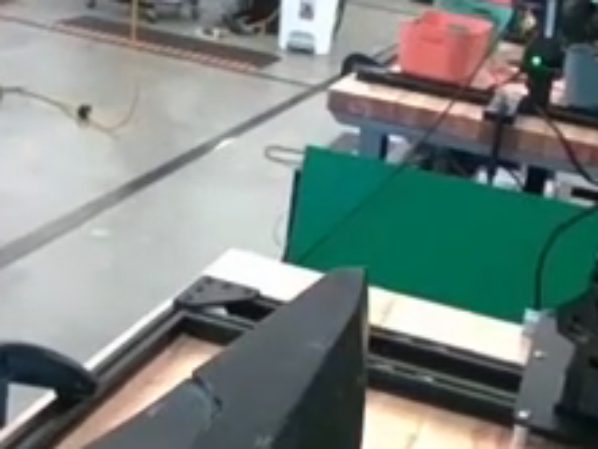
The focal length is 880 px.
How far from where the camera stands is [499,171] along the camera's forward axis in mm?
1753

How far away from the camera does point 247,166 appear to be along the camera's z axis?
378.4 cm

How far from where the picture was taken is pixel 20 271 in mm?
2761

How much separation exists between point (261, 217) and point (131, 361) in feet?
8.427

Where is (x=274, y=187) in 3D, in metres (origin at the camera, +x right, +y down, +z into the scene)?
(-0.086, -0.152, 3.581)

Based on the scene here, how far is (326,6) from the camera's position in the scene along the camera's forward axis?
521.6cm

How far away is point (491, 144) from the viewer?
1.722 m

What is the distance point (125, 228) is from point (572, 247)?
6.093 ft

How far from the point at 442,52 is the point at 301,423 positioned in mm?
1972

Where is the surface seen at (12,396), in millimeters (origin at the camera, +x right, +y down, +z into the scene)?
(-210, 127, 705)

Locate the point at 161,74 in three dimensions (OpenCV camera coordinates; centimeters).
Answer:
(-74.1, -83.5, 494.5)

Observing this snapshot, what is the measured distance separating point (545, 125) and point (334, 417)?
1.704 m

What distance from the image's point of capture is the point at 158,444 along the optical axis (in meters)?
0.067

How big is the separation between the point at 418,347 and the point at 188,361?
0.201 m

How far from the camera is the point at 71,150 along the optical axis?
3752 millimetres

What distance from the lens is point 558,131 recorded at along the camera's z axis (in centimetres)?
162.2

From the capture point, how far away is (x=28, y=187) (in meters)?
3.354
